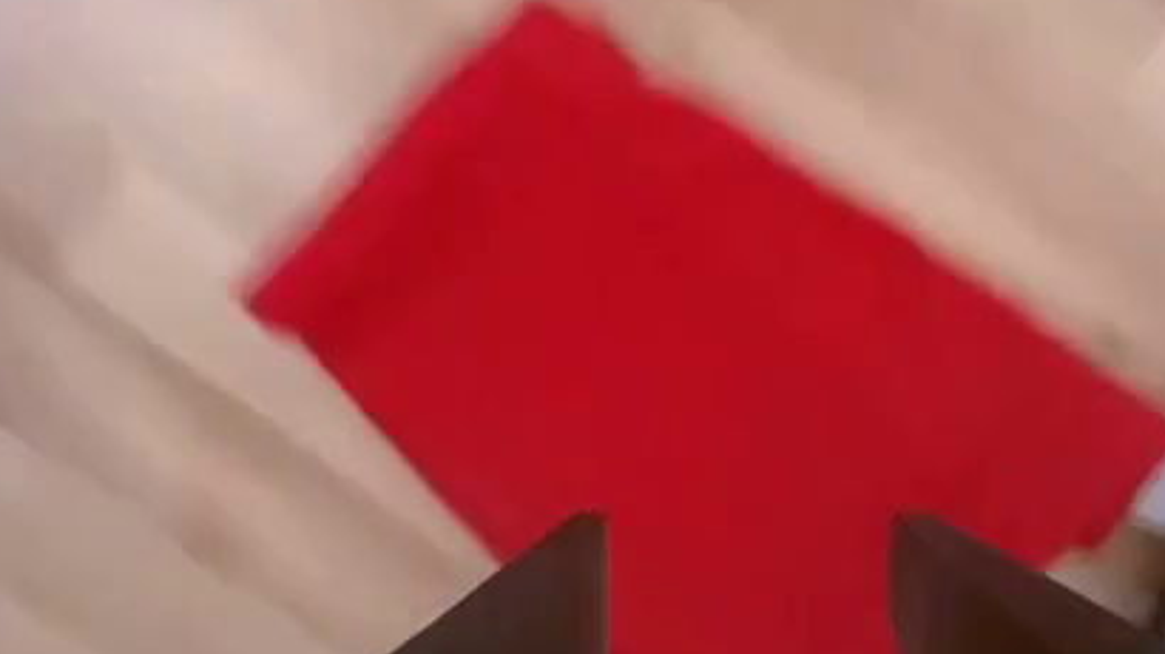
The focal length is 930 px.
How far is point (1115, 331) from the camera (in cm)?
27.8
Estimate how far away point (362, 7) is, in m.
0.277
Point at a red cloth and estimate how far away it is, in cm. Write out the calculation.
Pixel: (711, 408)
Endpoints: (496, 559), (876, 216)
Span in pixels = √((876 - 496)² + (559 - 216)²) = 512 px
True span ≈ 15.0 cm
Distance from the camera = focal length · true span / span in pixels = 930 · 15.0 / 512 = 27.2 cm
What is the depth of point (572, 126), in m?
0.261
